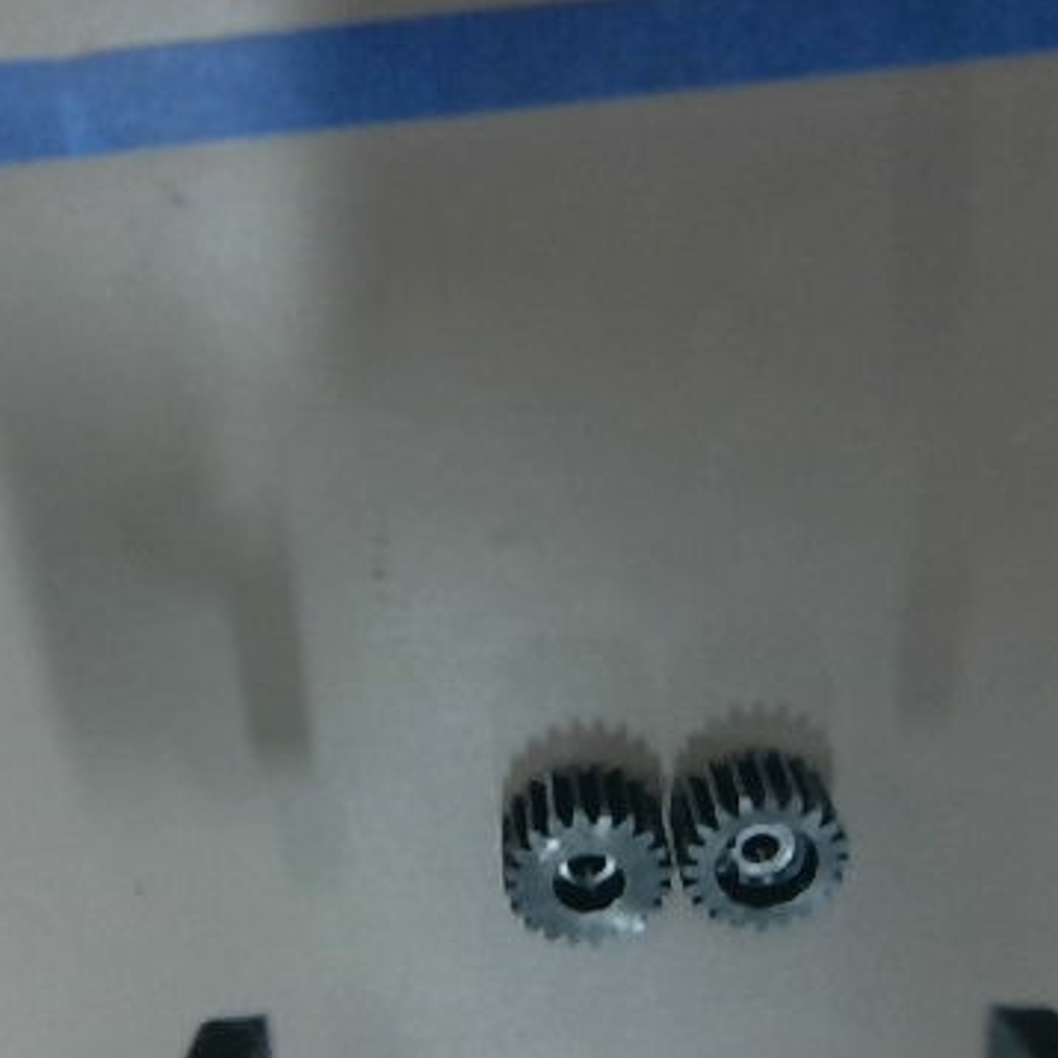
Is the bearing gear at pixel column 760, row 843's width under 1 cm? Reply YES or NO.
NO
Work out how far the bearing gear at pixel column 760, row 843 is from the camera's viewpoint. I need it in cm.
18.0 cm
